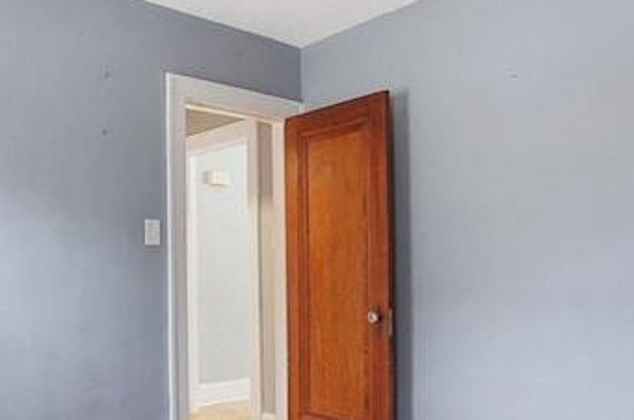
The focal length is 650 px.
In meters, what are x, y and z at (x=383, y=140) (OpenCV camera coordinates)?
(0.33, -0.35, 3.48)

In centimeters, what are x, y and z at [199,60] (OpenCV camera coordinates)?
(-65, -81, 361)

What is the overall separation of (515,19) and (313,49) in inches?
50.9

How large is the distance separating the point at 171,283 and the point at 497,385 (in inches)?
65.4

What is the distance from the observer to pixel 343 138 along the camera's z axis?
3.70 metres

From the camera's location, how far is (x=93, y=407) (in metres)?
2.94

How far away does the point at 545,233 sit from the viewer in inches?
121

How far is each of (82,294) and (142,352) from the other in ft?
1.45

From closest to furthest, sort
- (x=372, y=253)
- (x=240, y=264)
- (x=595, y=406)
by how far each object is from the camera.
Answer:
(x=595, y=406)
(x=372, y=253)
(x=240, y=264)

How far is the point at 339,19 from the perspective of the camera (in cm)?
382

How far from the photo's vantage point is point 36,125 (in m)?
2.88

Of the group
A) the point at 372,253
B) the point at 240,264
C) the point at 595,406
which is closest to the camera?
the point at 595,406

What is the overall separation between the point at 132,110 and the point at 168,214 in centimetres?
55

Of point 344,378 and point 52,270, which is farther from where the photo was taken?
point 344,378

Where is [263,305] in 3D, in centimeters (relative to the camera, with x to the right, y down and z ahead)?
(-36, 64, 431)

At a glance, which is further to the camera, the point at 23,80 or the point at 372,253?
the point at 372,253

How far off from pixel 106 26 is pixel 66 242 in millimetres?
1094

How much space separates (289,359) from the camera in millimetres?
3892

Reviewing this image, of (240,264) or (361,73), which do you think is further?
(240,264)

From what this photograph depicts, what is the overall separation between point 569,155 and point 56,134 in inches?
89.7

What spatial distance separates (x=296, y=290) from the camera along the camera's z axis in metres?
3.86

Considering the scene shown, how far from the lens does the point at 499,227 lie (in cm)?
323

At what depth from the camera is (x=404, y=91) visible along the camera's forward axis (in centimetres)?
367
